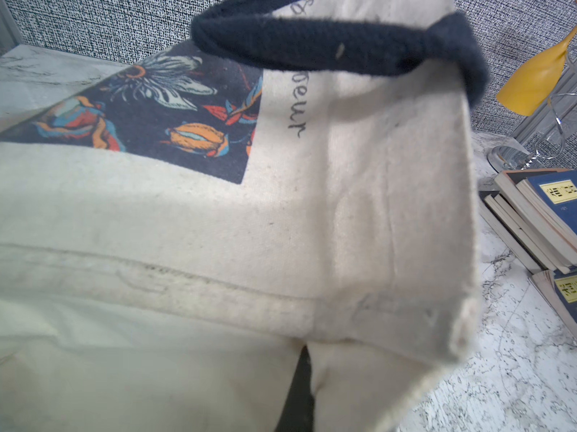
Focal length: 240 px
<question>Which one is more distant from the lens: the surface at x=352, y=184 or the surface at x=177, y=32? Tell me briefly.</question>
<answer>The surface at x=177, y=32, by depth.</answer>
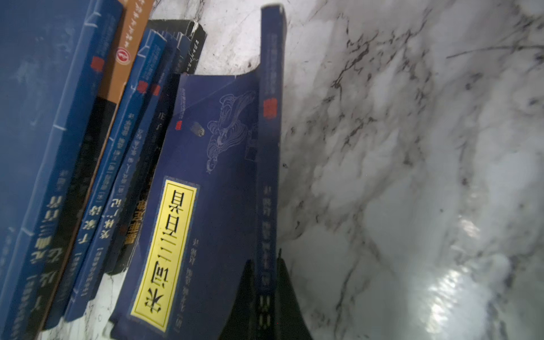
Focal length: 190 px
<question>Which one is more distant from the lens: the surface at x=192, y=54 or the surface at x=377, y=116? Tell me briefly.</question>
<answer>The surface at x=192, y=54, by depth.</answer>
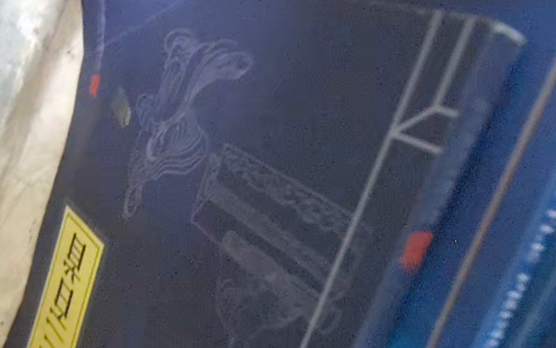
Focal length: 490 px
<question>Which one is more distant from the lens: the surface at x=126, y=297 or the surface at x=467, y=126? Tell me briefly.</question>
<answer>The surface at x=126, y=297, by depth.</answer>
